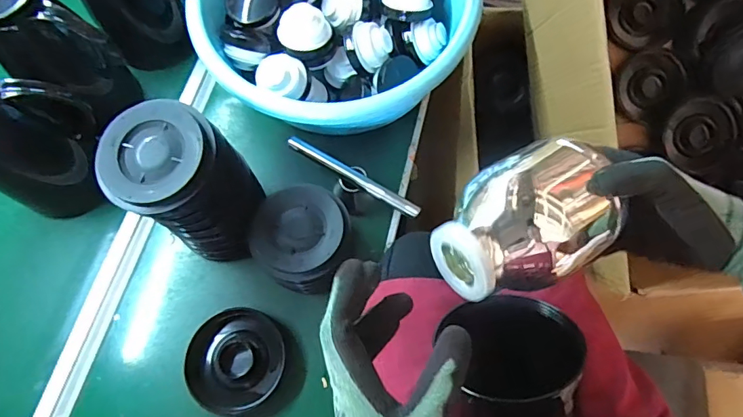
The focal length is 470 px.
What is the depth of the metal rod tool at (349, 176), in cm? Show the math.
Opposite edges: (288, 139), (418, 215)
True span across the view ≈ 19.8 cm
Span in pixels = sqrt((418 - 288)^2 + (215 - 139)^2) = 151 px
Distance = focal length * true span / span in pixels = 470 * 19.8 / 151 = 61.6 cm
